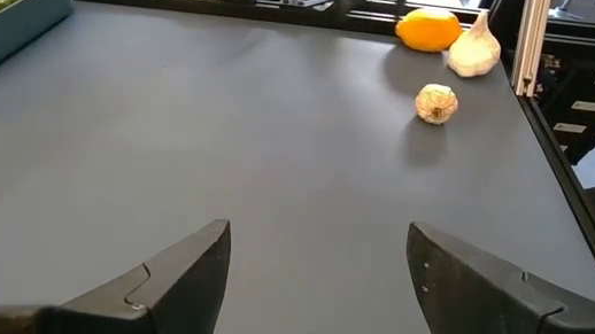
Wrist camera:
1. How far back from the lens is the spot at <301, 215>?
Approximately 29.9 cm.
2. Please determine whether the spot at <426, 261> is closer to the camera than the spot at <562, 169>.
Yes.
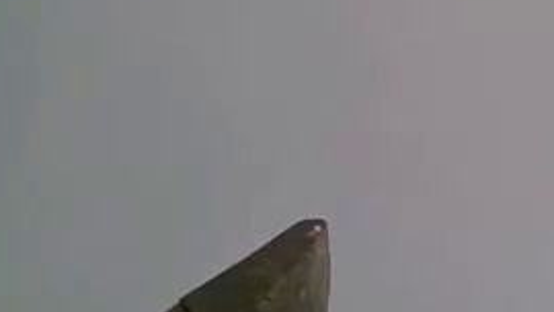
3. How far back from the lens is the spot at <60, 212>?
Approximately 32.1 cm.
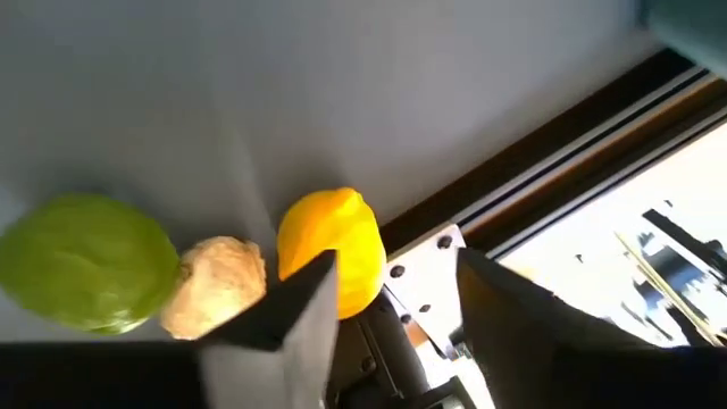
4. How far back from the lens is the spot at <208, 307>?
Approximately 14.9 cm.
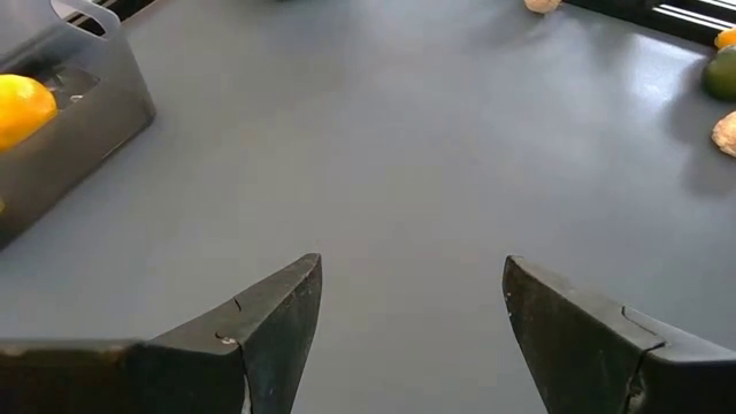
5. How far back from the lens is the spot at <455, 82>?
Approximately 37.4 cm.
